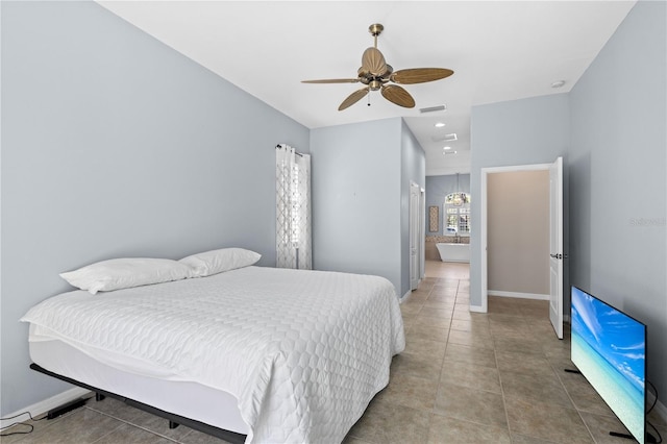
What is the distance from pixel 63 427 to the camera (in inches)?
74.2

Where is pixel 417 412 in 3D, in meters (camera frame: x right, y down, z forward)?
(0.56, 1.27, 2.05)

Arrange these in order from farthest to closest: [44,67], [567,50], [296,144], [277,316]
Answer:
[296,144]
[567,50]
[44,67]
[277,316]

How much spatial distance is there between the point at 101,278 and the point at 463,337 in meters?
3.37

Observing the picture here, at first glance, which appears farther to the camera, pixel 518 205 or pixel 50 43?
pixel 518 205

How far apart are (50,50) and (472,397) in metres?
3.81

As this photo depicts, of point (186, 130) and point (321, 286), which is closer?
point (321, 286)

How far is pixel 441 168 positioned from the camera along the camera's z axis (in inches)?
369

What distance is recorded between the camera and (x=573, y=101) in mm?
3721

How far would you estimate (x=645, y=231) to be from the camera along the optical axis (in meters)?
2.17

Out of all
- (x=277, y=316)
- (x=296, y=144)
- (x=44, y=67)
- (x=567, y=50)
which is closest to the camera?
(x=277, y=316)

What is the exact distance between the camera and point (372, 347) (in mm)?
2145

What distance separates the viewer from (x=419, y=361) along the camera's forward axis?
280 centimetres

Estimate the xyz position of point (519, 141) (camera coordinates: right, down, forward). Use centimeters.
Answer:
(251, -109, 415)

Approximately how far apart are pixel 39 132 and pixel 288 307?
6.59 ft

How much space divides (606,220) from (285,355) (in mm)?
3148

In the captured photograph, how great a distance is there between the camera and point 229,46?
114 inches

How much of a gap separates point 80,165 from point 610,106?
14.3 feet

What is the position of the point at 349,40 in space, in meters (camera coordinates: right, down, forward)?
(0.14, -1.62, 2.74)

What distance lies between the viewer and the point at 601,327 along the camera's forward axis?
203 centimetres

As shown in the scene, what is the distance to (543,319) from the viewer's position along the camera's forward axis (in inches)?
157

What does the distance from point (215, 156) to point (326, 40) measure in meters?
1.66
